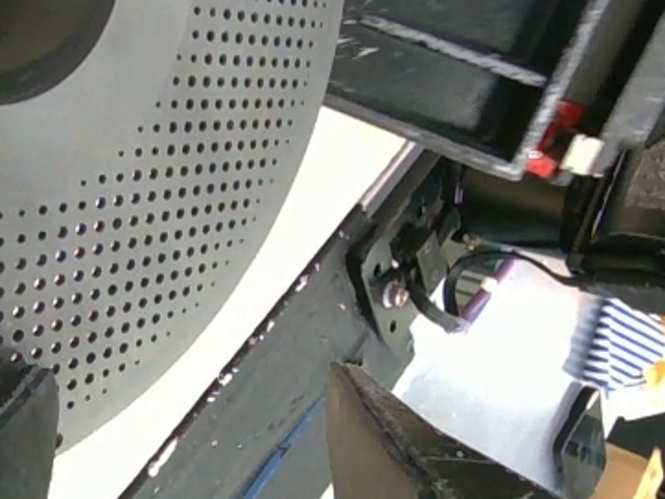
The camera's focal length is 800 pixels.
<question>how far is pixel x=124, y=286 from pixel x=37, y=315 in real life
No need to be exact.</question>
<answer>2 centimeters</answer>
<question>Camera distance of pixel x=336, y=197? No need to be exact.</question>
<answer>35 centimeters</answer>
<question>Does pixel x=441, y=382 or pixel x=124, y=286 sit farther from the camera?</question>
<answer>pixel x=441, y=382</answer>
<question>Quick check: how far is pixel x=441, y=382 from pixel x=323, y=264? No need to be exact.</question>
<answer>17 centimeters</answer>
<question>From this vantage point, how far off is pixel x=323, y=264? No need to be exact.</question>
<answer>35 centimeters</answer>
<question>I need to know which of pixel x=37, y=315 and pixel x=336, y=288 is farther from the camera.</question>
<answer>pixel x=336, y=288</answer>
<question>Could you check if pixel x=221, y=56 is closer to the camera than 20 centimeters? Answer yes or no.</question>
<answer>yes</answer>
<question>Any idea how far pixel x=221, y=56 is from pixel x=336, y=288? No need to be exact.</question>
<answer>21 centimeters</answer>
